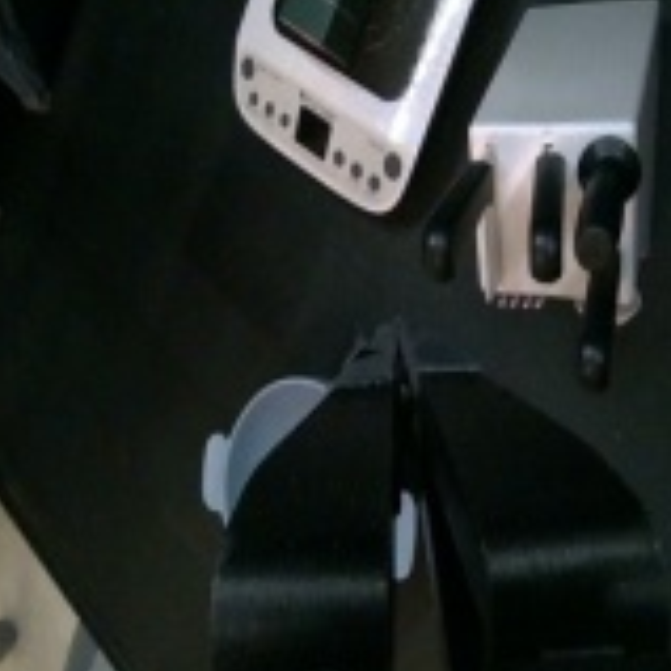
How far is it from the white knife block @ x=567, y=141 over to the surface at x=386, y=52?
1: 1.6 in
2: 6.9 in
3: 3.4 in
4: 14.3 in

2

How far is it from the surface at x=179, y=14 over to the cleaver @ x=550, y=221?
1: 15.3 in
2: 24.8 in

1

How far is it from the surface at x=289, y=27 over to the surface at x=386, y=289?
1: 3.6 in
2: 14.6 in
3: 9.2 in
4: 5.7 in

4

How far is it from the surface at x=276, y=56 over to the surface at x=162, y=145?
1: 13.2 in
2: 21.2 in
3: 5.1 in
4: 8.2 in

3

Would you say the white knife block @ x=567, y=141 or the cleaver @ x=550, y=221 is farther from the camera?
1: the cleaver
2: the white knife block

2

